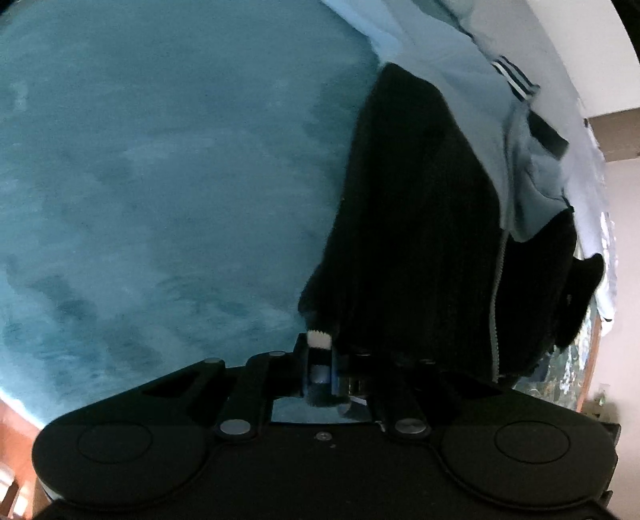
Which is nearest the camera out of the surface at (156,318) and the pale blue garment located at (440,48)?
[A] the pale blue garment located at (440,48)
[B] the surface at (156,318)
[B] the surface at (156,318)
Camera distance of the plush teal blanket located at (160,180)?
[A] 0.139 m
[B] 0.084 m
[C] 0.229 m
[D] 0.377 m
[A] 0.139 m
how far is the plush teal blanket located at (160,180) from the pale blue garment located at (440,48) in real life
[A] 0.317 m
[B] 0.082 m
[C] 0.042 m
[D] 0.161 m
[A] 0.317 m
Say which is nearer to the lens: the surface at (474,53) or the surface at (192,331).
[A] the surface at (474,53)
[B] the surface at (192,331)
[B] the surface at (192,331)
Given 0.16 m, is the surface at (336,52) nearer the camera than that?
[A] Yes
[B] No
[B] No
Which is further into the scene, the surface at (438,86) or the surface at (290,162)?
[A] the surface at (438,86)
[B] the surface at (290,162)
[A] the surface at (438,86)
need distance the surface at (156,318) to the surface at (336,52)
[A] 0.237 m
[B] 0.377 m
[A] 0.237 m
Tell me the distance between the surface at (438,86) and the surface at (474,53).
[A] 0.052 m
[B] 0.085 m
[C] 0.138 m
[D] 0.032 m
[C] 0.138 m
